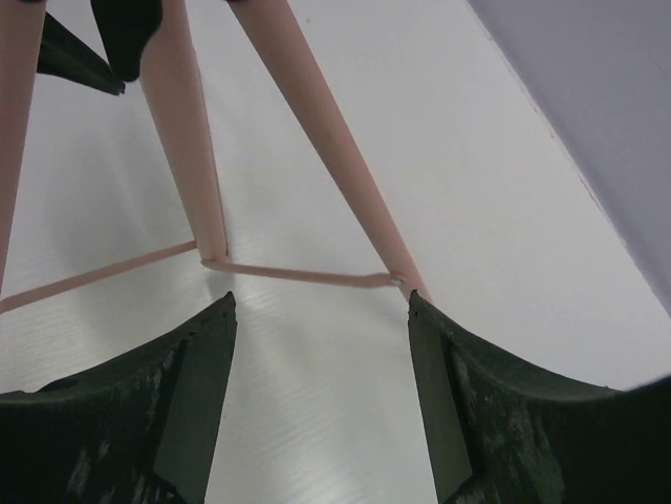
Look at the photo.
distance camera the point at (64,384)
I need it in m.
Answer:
About 0.078 metres
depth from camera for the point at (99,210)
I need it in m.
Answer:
About 0.323 metres
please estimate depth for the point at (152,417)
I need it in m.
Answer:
About 0.082 metres
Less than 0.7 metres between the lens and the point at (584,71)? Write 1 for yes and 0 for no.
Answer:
1
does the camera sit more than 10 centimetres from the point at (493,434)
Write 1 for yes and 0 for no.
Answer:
0
